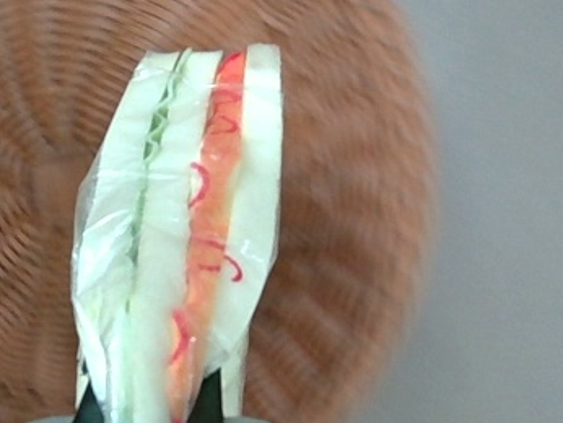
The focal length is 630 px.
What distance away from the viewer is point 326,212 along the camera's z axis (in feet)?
0.898

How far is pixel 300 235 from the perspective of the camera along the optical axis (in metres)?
0.281

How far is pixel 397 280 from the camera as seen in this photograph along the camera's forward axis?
24.5cm

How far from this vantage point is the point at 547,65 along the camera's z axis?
286mm

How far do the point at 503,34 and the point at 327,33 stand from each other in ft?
0.287

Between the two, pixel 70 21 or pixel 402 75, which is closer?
pixel 402 75

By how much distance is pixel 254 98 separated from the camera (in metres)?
0.159

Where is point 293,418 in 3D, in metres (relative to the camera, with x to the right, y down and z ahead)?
(0.004, 0.083, 0.259)

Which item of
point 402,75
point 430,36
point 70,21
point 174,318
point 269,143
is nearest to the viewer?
point 174,318

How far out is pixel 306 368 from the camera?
0.266 meters

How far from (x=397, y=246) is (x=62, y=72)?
0.157m

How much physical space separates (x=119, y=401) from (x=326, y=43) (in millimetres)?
167

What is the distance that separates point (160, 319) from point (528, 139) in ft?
0.714

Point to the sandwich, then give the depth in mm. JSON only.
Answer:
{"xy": [179, 261], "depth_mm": 136}

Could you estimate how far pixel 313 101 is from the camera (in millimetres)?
266

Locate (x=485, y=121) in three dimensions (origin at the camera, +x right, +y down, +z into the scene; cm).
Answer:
(8.9, -4.0, 29.0)

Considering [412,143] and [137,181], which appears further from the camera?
[412,143]

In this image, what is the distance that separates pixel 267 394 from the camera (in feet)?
0.889
